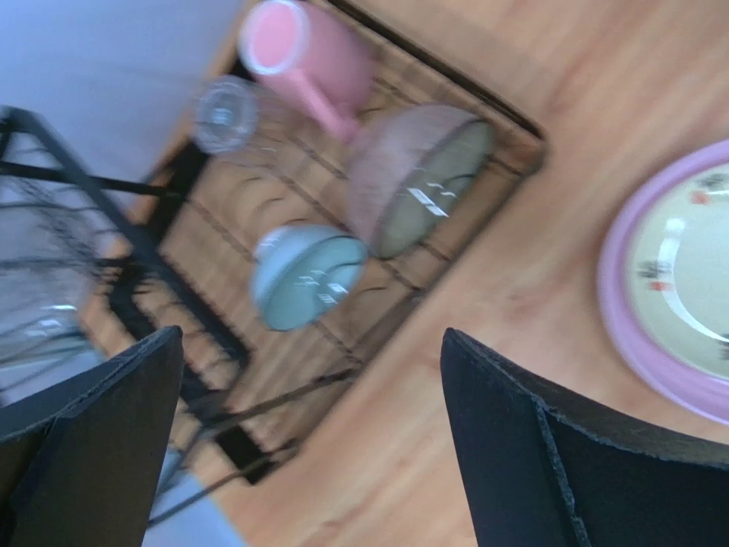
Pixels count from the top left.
**Question:** Which way, right or left, should the cream plate at (711, 251) be shifted to be centred horizontally in the image? Return JSON.
**Answer:** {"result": "left"}

**Question:** Which direction, right or left, gets the cream plate at (711, 251) over to the pink mug? Return JSON.
**Answer:** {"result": "left"}

**Question:** Is the cream plate at (711, 251) on the right-hand or left-hand side of the dish rack at (268, 378) in this picture? Return JSON.
**Answer:** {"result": "right"}

**Question:** would the pink mug travel farther from the camera or closer to it on its way to the dish rack at (268, 378)? Return JSON.
**Answer:** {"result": "farther"}

**Question:** If the gripper travels 2.7 inches the way it's pointing, do its fingertips pass the point level with the cream plate at (711, 251)? Return JSON.
**Answer:** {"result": false}

**Question:** In the image, should the dish rack at (268, 378) move up or down to reach the cream plate at (711, 251)? Return JSON.
**Answer:** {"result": "up"}

**Question:** To place the dish rack at (268, 378) at the pink mug, would a person move it down or up in the picture? Return JSON.
**Answer:** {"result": "up"}

